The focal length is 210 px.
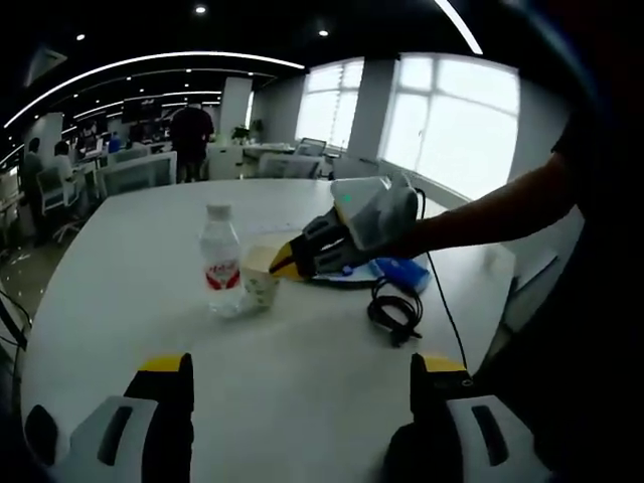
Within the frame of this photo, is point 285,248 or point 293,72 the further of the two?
point 293,72

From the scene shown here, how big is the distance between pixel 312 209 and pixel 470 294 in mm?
574

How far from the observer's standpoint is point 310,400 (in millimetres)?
225

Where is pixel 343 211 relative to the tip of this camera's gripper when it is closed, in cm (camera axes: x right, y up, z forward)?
(3.2, 9.0, 6.6)

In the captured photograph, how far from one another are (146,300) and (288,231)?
39.6cm

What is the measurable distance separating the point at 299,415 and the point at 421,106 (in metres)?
3.180

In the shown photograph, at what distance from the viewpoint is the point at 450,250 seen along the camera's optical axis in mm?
659

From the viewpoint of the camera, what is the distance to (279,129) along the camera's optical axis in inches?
187.76

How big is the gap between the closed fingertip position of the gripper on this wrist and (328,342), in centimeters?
20.3

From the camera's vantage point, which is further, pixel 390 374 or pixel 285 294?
pixel 285 294

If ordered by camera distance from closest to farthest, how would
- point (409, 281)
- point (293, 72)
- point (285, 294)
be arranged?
point (285, 294)
point (409, 281)
point (293, 72)

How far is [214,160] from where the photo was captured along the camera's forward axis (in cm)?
279.4

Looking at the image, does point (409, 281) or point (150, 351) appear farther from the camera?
point (409, 281)

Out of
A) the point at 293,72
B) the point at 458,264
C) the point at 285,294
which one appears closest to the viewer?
the point at 285,294

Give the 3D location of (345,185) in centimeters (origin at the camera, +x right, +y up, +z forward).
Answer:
(3.2, 6.6, 19.3)

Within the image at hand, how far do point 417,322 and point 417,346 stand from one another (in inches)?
1.97

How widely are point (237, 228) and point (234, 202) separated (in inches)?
8.00

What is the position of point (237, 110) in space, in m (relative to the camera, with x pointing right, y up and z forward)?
(-1.843, 3.654, 4.241)

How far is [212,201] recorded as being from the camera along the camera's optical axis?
704 mm

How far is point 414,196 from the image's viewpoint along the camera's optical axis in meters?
0.161

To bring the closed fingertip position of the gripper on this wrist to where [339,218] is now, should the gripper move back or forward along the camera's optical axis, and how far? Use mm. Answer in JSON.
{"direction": "forward", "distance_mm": 133}

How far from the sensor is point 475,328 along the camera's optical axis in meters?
0.351

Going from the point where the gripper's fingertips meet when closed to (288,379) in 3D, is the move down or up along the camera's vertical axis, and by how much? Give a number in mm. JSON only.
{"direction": "down", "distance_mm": 113}

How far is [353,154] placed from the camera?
320.3 centimetres

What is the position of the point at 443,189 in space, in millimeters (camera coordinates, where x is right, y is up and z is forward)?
(1539, 769, 2066)

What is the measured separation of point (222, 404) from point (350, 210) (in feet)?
0.869

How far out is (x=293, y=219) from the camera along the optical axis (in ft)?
2.121
